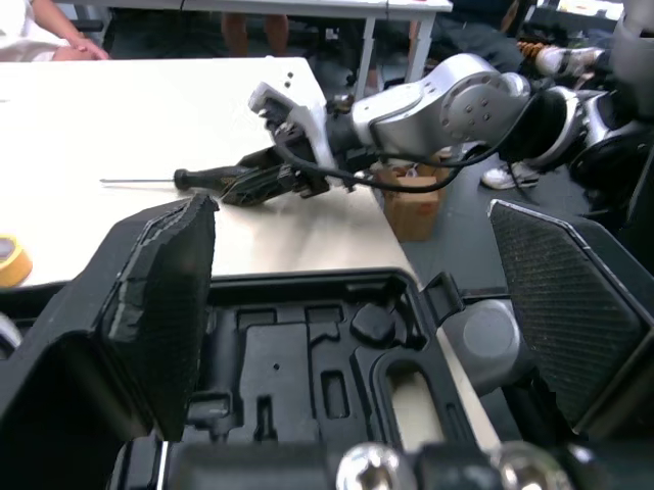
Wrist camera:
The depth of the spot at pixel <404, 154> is 33.8 centimetres.
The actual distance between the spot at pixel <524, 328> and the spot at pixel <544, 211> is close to 2.5 centimetres.
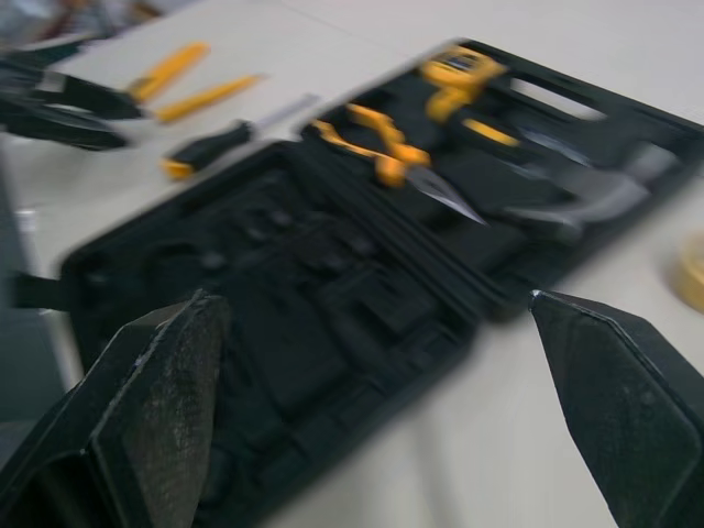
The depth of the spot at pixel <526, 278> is 23.2 centimetres.
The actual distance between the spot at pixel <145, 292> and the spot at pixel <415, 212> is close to 17.8 centimetres.
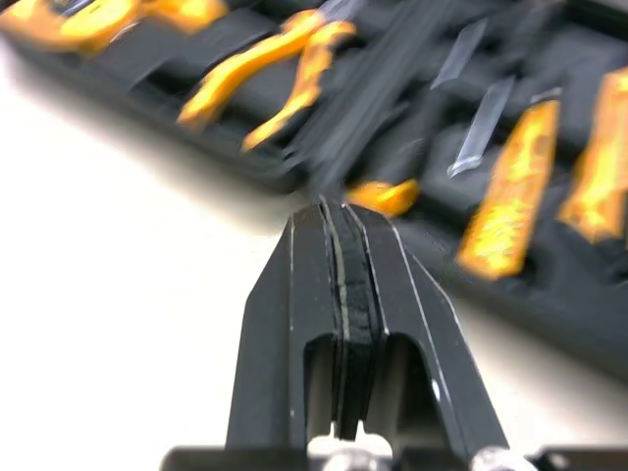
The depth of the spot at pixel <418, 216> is 17.6 centimetres.
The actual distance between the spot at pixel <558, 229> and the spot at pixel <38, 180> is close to 24.8 centimetres.
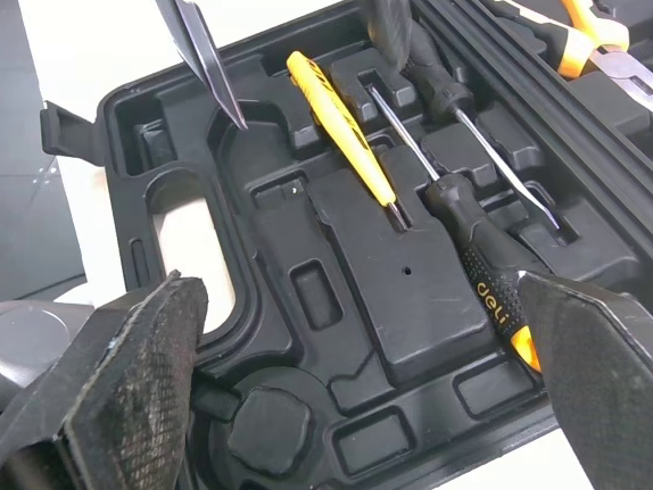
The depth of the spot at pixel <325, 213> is 18.6 centimetres.
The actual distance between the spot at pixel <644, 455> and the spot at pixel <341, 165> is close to 16.7 centimetres.
